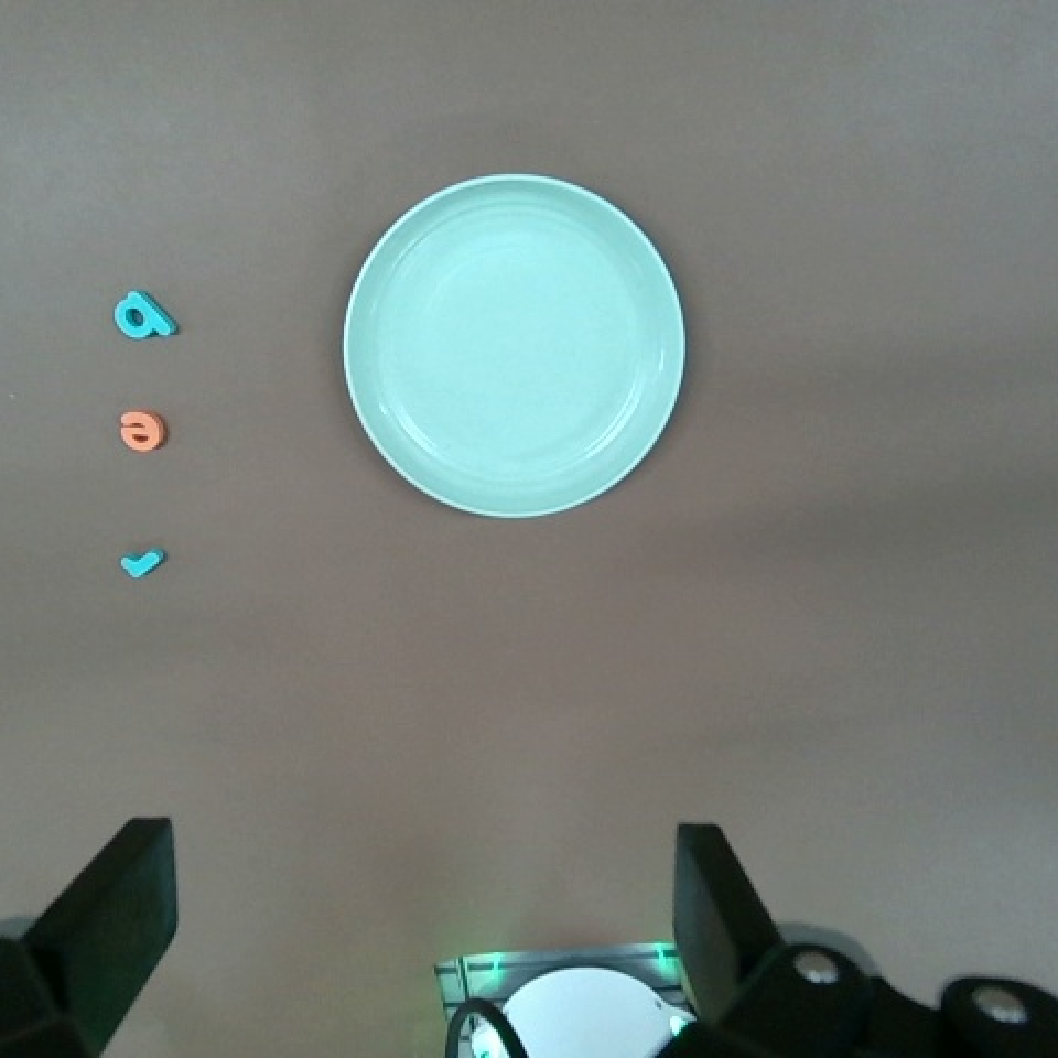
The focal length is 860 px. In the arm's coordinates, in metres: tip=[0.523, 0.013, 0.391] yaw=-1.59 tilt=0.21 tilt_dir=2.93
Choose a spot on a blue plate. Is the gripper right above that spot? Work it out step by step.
Blue plate: pixel (516, 336)
Spot straight below the gripper: (491, 428)
Offset right in the picture ≈ 0.016 m
Offset up in the picture ≈ 0.056 m
Picture right, in the arm's axes = (cos(yaw), sin(yaw)) = (cos(-1.59), sin(-1.59)) = (-0.019, -1.000)
Picture up, in the arm's axes = (-sin(yaw), cos(yaw)) = (1.000, -0.019)
Move = offset right * picture right + offset up * picture up = 0.016 * (-0.019, -1.000) + 0.056 * (1.000, -0.019) = (0.056, -0.017) m
Target = tip + move = (0.523, 0.013) + (0.056, -0.017) = (0.579, -0.004) m
Length of the move = sqrt(0.056^2 + (-0.017)^2) = 0.059 m
Lined up (within 0.02 m)? 0.059 >= 0.02, so no
